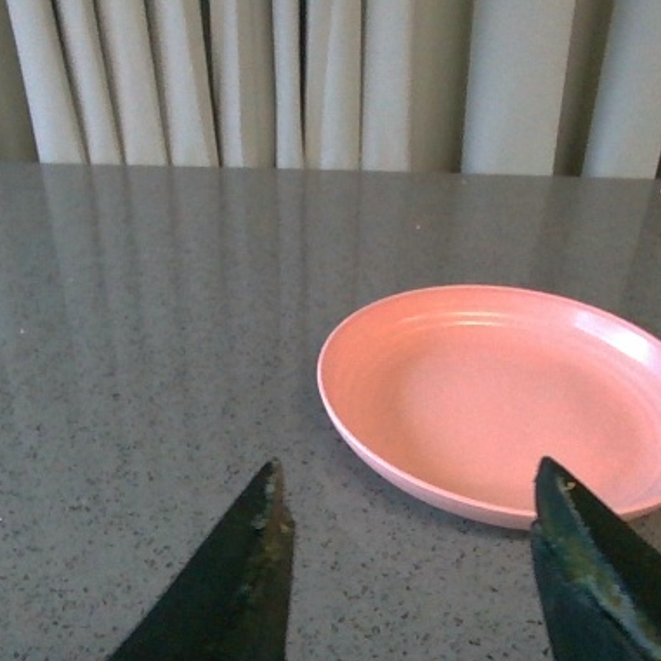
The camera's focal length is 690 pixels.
Is it a move to the right to line the TCP up with the plate near (451, 386)? (Y/N)
Y.
remaining fingertip advance to the plate near (451, 386)? In centimeters, please. Roughly is fine.
Approximately 23 cm.
